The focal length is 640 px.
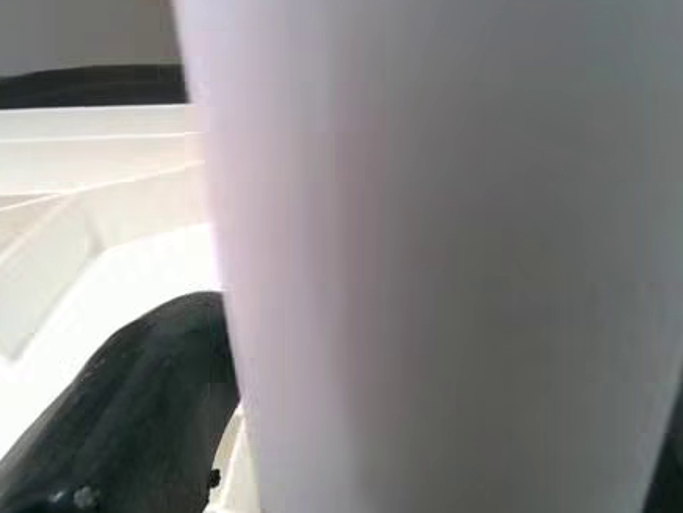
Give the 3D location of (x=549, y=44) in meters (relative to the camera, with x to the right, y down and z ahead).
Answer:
(0.013, -0.013, 0.038)

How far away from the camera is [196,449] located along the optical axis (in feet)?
0.238

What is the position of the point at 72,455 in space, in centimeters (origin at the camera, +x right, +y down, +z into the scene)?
(-2.5, 1.8, 6.1)

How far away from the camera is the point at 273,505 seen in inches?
2.64

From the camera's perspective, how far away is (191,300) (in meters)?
0.085

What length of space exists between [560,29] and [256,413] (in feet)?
0.138

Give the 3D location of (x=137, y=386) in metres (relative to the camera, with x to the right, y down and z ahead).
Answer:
(-0.021, 0.014, 0.068)

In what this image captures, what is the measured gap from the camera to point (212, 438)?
0.248 feet

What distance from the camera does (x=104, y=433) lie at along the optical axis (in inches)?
2.49

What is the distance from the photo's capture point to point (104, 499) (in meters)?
0.060

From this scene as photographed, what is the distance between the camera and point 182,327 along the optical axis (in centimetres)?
7.7

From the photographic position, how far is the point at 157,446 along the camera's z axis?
0.067m

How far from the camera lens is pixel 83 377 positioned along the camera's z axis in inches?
2.79
